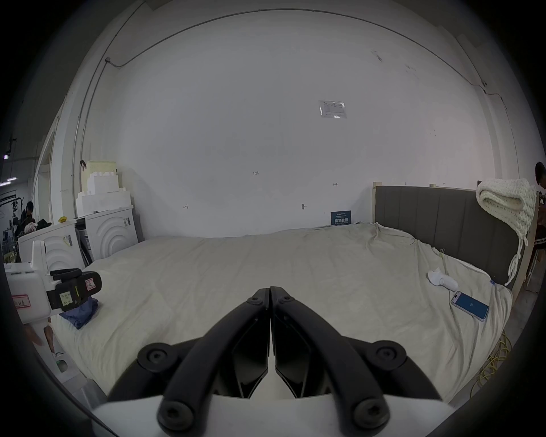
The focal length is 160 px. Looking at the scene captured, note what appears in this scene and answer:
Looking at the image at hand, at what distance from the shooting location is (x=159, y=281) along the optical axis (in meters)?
0.541

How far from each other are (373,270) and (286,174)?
899 mm

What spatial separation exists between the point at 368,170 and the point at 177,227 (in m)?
1.729

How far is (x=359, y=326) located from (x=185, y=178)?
4.755 ft

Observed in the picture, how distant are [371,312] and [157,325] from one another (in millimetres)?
588

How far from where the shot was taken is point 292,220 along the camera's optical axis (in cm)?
124.7

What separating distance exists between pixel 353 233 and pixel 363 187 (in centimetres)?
47.5

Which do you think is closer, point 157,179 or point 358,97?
point 358,97

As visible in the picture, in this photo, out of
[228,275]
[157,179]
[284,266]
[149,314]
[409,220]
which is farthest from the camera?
[157,179]

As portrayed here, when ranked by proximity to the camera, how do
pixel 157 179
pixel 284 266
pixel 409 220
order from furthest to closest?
pixel 157 179 → pixel 409 220 → pixel 284 266

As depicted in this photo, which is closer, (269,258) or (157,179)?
(269,258)

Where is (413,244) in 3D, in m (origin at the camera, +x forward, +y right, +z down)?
(0.594, 0.693, 0.124)

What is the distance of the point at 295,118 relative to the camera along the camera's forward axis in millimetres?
1099

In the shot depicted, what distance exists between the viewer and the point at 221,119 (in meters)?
1.114

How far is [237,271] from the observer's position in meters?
0.642

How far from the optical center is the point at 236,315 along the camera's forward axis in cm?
7.0

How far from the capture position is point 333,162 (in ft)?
3.782

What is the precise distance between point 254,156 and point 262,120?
30.9 centimetres

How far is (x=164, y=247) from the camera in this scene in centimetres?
97.6

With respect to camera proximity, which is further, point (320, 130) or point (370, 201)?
point (370, 201)

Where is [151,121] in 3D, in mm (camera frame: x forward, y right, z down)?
(1109, -1213, -964)

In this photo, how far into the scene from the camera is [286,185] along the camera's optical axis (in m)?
1.202

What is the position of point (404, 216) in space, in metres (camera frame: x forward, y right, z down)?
(0.738, 0.758, -0.015)
